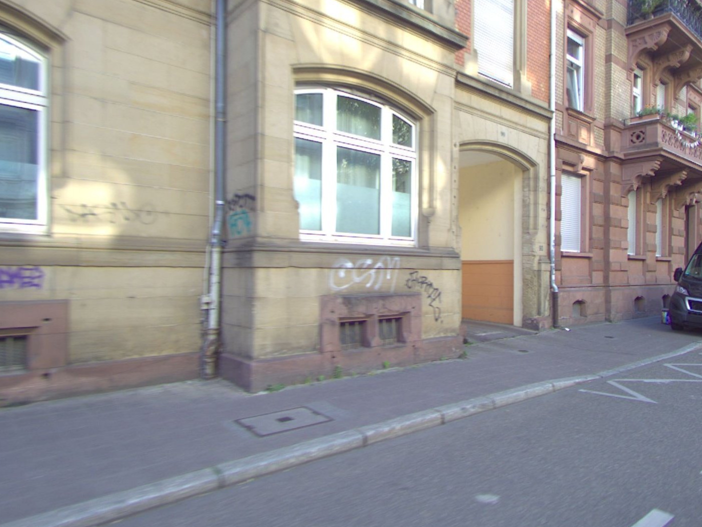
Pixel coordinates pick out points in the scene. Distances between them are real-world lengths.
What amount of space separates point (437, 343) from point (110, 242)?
477 cm

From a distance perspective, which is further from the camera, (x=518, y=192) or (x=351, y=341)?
(x=518, y=192)

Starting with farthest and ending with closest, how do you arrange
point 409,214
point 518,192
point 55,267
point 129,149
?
1. point 518,192
2. point 409,214
3. point 129,149
4. point 55,267

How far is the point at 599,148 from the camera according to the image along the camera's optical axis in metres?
13.1

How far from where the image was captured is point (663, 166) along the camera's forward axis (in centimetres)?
1502

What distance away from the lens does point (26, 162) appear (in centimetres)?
570

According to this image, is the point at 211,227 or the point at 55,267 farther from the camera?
the point at 211,227

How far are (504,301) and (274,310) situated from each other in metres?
8.18

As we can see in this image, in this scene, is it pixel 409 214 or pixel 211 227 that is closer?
pixel 211 227

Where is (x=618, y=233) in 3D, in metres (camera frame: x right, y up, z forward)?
(7.59, 0.82, 13.81)

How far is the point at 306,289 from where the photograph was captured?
20.7ft

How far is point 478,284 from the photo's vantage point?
13197mm

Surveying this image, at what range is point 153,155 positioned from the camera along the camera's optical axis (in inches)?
245

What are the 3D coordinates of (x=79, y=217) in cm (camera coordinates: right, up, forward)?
(-304, 49, 570)

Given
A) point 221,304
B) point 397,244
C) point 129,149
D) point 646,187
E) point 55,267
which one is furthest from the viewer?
point 646,187

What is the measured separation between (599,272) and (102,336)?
12470mm

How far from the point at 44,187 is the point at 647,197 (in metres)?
16.0

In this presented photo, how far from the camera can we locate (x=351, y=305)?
6.70 m

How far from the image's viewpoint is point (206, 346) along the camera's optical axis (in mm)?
6401

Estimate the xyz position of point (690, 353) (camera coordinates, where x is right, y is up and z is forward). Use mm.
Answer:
(6561, -1659, 9320)

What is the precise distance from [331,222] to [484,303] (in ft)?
23.9

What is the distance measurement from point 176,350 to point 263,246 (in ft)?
5.65

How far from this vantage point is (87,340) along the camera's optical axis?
18.6 ft
